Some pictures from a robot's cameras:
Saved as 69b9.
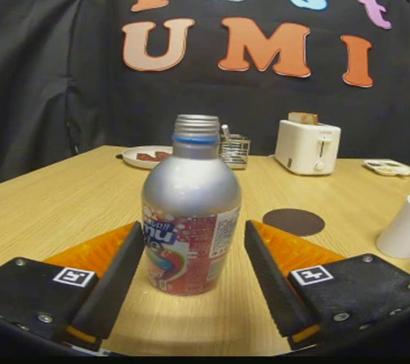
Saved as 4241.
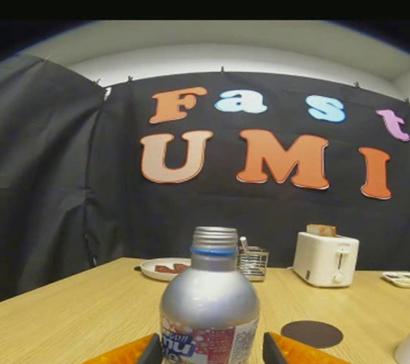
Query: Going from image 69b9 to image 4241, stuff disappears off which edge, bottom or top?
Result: Bottom.
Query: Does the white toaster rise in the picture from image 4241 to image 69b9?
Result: Yes.
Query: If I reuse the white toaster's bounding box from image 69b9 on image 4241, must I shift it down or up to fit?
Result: Down.
